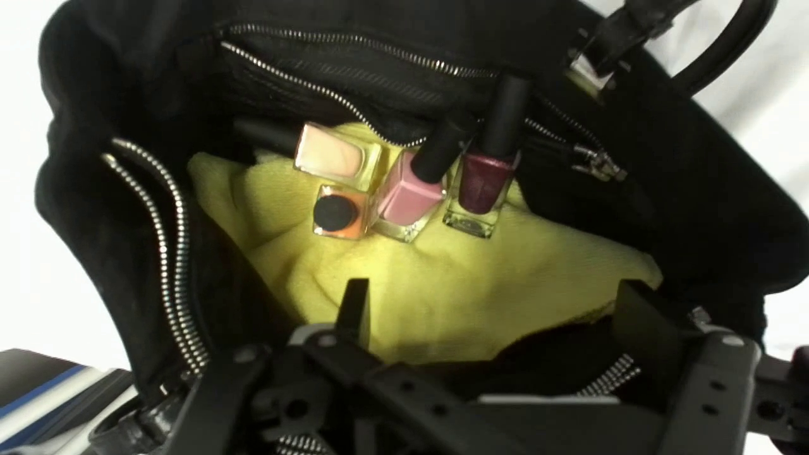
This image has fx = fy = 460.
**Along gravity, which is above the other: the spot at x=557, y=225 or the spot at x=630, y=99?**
the spot at x=630, y=99

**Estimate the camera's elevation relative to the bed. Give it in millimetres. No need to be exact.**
around 278 millimetres

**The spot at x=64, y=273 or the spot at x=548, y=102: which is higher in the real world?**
the spot at x=548, y=102

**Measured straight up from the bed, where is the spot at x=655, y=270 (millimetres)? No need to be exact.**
around 61 millimetres

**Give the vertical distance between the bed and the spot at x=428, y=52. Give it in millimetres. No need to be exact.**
around 60 millimetres

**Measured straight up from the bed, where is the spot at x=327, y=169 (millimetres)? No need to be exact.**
around 49 millimetres

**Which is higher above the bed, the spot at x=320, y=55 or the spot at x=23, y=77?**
the spot at x=320, y=55

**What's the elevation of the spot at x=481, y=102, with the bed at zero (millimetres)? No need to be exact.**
around 51 millimetres

